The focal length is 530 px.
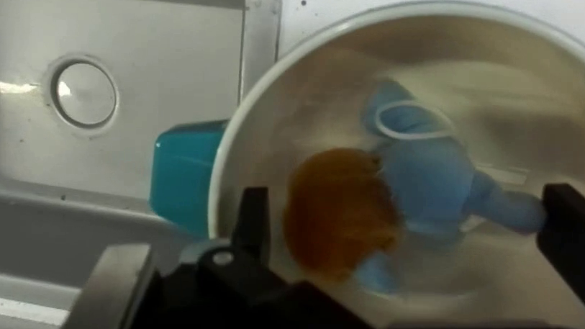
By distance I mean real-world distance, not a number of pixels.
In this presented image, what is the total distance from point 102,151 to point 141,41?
0.236ft

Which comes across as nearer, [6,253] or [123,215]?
[6,253]

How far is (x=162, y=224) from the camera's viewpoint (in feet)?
1.05

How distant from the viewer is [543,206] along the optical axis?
0.493ft

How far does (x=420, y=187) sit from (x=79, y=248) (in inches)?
8.28

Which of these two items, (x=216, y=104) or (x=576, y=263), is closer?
(x=576, y=263)

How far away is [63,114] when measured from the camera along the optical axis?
320 millimetres

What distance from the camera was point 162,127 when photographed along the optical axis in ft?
1.01

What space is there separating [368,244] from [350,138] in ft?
0.12

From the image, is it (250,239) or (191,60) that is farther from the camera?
(191,60)

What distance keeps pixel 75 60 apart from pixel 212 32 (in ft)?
0.28

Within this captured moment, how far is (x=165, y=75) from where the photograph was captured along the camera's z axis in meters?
0.30

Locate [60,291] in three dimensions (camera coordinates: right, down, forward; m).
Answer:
(-0.113, 0.062, 0.267)

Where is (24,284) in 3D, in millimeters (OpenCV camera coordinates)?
(-132, 59, 271)

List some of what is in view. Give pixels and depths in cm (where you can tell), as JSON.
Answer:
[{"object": "white pot", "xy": [578, 94]}, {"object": "grey metal sink", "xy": [147, 73], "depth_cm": 30.1}]

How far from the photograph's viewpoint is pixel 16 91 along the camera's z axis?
0.32 metres

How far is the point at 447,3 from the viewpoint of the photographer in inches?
5.77

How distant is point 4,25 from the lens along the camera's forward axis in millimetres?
311
